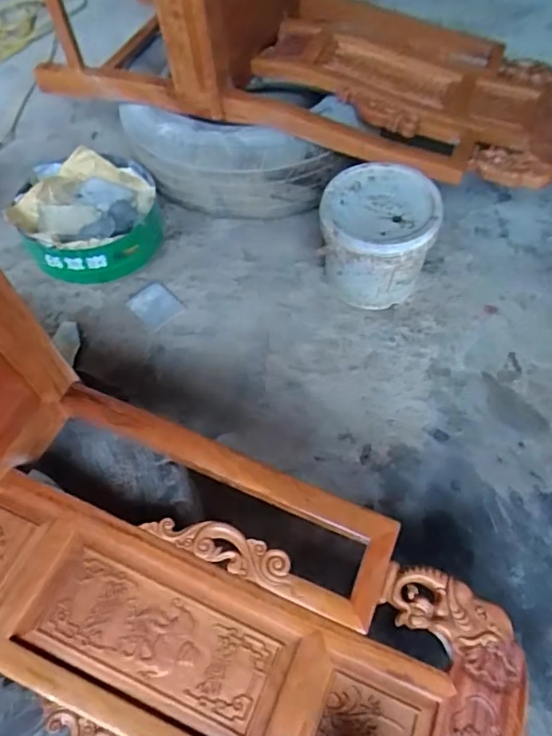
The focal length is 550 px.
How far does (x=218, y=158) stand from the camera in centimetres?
97.3

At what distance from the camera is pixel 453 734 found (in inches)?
20.56

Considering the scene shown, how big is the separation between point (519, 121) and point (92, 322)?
81.6 centimetres

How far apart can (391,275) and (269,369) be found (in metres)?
0.25

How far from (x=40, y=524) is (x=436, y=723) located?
45.3 centimetres

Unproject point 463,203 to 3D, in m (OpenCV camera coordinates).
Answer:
(0.361, -0.317, 1.061)

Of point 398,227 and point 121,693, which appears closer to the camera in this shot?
point 121,693

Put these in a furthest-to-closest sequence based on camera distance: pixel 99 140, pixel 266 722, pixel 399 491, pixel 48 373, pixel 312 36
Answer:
pixel 99 140, pixel 312 36, pixel 399 491, pixel 48 373, pixel 266 722

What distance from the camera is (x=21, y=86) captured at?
1382mm

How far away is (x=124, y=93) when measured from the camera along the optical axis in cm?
103.4

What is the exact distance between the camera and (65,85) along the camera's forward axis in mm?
1071

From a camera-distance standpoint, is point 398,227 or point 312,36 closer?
point 398,227

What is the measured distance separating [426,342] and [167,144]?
0.58m

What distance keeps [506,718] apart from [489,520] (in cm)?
26.3

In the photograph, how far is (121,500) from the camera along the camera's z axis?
0.65m

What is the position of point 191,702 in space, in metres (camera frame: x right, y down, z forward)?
(-0.083, 0.326, 0.536)

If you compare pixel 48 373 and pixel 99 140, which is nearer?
pixel 48 373

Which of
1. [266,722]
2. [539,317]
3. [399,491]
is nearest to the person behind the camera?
[266,722]

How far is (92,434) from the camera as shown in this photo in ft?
2.29

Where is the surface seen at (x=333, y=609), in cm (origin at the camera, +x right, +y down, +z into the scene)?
(6.0, 25.3, 57.7)

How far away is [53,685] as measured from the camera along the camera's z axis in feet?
1.73

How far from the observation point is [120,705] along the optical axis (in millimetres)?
527

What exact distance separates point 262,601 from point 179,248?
717 mm
